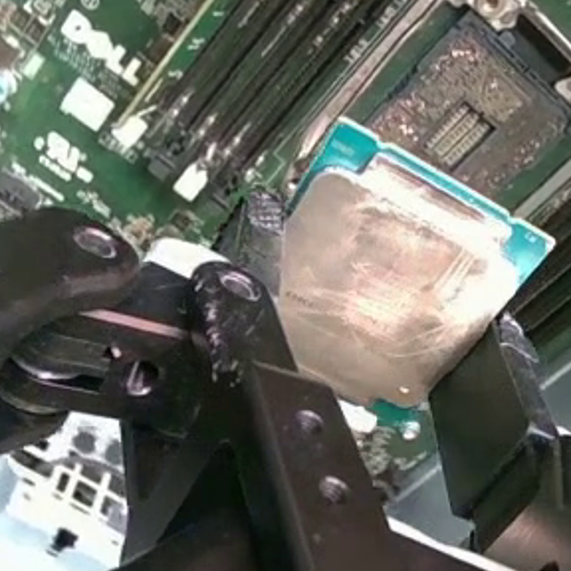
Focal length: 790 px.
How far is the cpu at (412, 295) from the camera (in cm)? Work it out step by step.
Physical size ≈ 4.2 cm
Edge pixels: (287, 220), (480, 336)
Size in the image = √((480 - 287)² + (336 - 220)²) = 225 px
Depth = focal length · physical size / size in the image = 790 · 4.2 / 225 = 14.7 cm
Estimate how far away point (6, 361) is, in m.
0.100
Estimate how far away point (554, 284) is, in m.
0.279
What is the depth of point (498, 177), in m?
0.254
